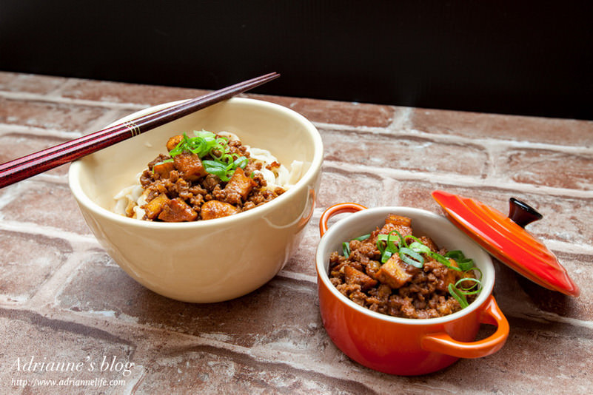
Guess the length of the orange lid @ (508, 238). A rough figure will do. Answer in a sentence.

It measures roughly 4in.

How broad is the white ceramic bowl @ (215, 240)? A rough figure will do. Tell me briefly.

Best guess: 5in.

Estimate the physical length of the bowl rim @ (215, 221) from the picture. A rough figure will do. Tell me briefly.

Best guess, 6in.

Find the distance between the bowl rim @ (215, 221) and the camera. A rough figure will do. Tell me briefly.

About 18in from the camera.

